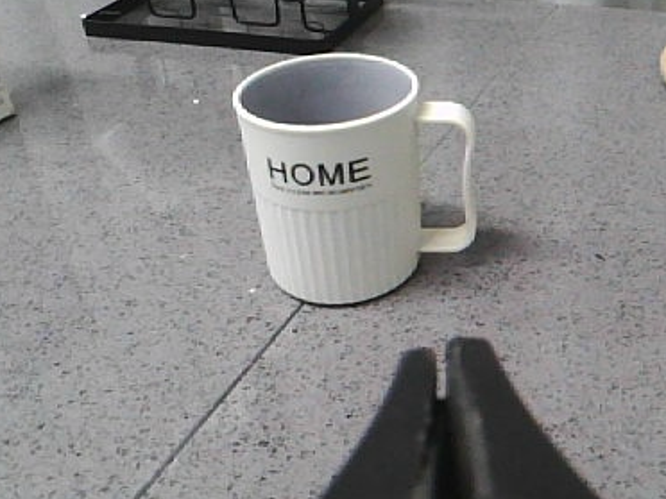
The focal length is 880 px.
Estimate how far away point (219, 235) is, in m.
0.47
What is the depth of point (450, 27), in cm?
72.0
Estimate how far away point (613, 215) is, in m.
0.47
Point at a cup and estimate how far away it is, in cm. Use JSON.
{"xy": [303, 152], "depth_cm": 36.8}
